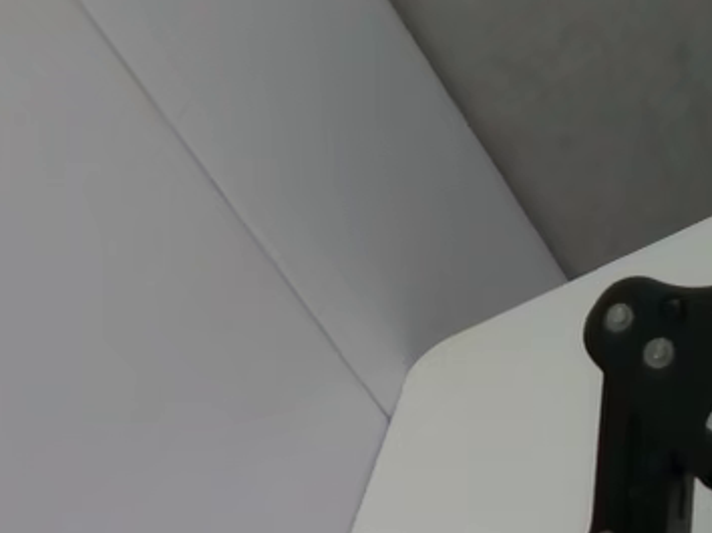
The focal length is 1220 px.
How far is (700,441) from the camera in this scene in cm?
17.8

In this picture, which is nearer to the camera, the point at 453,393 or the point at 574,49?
the point at 453,393

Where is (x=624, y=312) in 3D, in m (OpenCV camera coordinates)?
(0.041, 0.007, 0.187)

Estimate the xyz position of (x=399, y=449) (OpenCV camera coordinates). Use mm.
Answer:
(25, 104, 690)

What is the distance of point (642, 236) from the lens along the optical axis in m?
0.995

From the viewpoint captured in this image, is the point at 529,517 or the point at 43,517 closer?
the point at 43,517

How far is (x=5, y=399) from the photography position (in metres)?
0.472

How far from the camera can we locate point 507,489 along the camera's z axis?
0.581m

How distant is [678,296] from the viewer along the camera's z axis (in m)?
0.184

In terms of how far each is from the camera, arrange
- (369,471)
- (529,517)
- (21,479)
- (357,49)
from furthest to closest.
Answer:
(357,49)
(369,471)
(529,517)
(21,479)

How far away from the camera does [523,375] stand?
2.205 feet

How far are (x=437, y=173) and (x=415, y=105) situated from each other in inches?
2.20

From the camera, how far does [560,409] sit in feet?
2.021

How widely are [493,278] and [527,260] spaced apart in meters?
0.085

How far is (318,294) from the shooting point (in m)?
0.705

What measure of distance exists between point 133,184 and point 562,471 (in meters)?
0.246

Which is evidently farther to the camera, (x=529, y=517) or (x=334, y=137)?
(x=334, y=137)

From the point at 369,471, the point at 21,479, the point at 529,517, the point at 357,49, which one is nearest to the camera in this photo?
the point at 21,479

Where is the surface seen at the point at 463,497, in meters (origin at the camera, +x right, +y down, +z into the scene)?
(0.053, 0.115, 0.602)

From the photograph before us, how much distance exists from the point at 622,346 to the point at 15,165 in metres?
0.396

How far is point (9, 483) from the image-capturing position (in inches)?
17.98

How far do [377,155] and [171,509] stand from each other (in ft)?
1.225

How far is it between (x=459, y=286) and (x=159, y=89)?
0.307 metres
